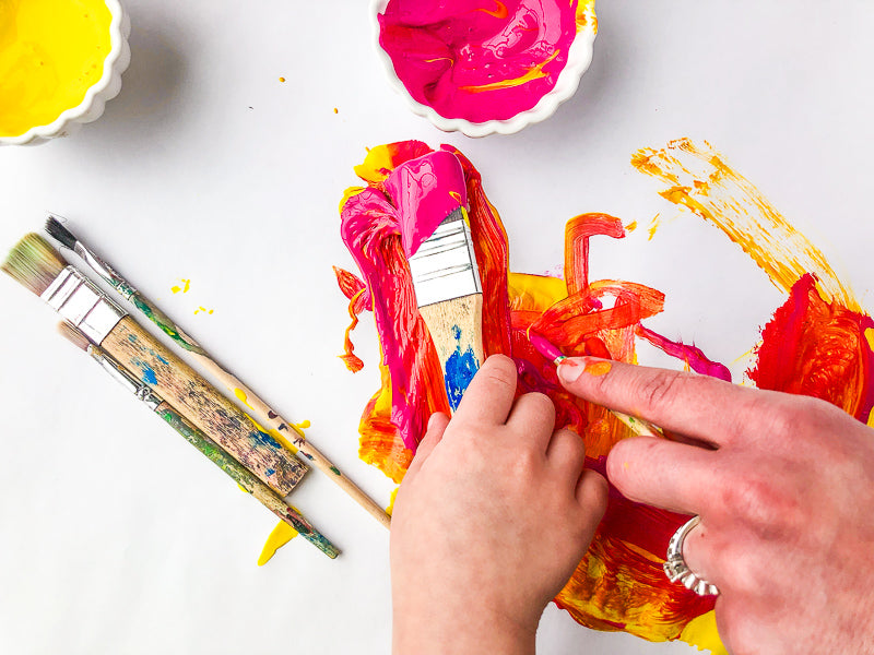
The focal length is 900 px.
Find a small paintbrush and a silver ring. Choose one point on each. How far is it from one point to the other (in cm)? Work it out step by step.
Small paintbrush: pixel (213, 367), depth ≈ 34.6 cm
Silver ring: pixel (681, 566), depth ≈ 28.8 cm
Difference in the image plane ≈ 17.5 cm
Depth difference = 34.6 - 28.8 = 5.8 cm
Distance = √(difference in the image plane² + depth difference²) = √(17.5² + 5.8²) = 18.4 cm
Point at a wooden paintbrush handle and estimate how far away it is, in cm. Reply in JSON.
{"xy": [204, 406], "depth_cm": 34.8}
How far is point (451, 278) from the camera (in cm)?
31.9
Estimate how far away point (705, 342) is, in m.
0.34
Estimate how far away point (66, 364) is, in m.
0.35
